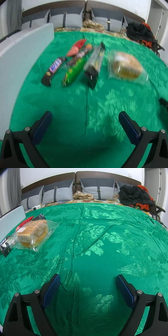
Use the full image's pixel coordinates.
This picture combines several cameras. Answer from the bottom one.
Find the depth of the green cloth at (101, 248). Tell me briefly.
Estimated at 6.6 inches.
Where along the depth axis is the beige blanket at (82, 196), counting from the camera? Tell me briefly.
Close to 39.2 inches.
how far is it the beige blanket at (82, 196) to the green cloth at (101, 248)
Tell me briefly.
Close to 46.2 inches.
